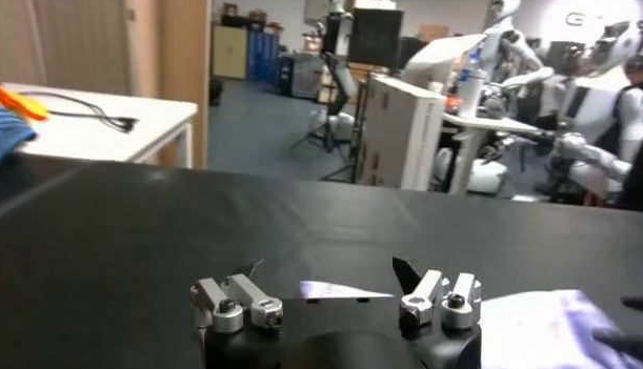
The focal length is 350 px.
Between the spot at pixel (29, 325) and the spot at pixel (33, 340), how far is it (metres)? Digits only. 0.017
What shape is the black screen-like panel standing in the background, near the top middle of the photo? Roughly rectangular
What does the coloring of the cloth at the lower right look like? It is white with patches of pale purple.
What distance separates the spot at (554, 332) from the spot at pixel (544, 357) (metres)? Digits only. 0.047
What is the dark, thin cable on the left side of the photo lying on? The cable is lying on a white table.
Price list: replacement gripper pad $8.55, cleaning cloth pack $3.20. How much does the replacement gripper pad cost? $8.55
